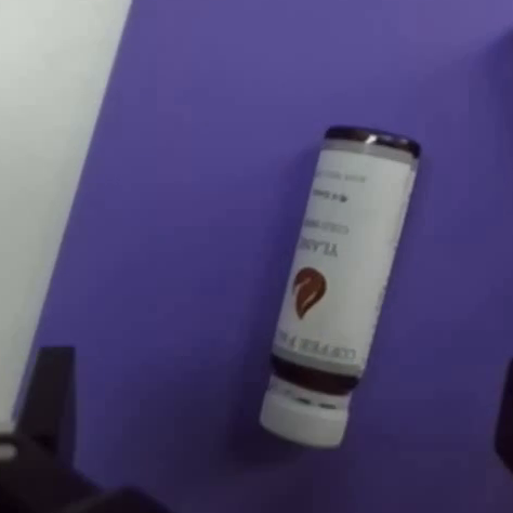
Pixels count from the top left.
### will need to grip the bottle at <368, 160>, how wide is it
Measure in millimeters.
23 millimetres.

### What is the distance between the purple sheet at <329, 12> and the bottle at <368, 160>, measured point to point? Measure in millimeters.
46 millimetres.

### Figure out the length of the bottle at <368, 160>. Measure in millimeters.
79 millimetres.

